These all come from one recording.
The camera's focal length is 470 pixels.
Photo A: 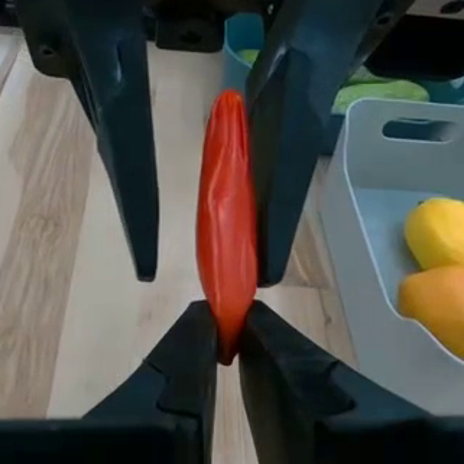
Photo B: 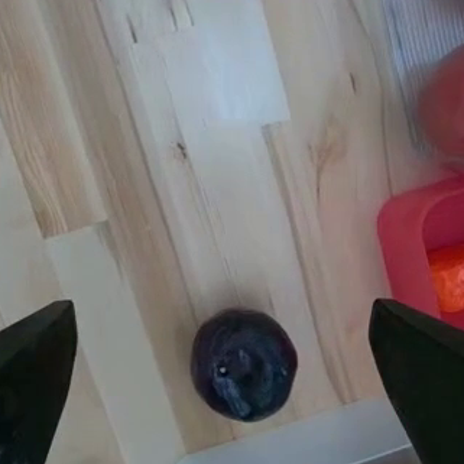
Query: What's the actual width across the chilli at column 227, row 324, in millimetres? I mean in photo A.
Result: I'd estimate 13 mm.
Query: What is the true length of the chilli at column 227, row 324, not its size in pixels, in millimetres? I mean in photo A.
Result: It's 58 mm long.
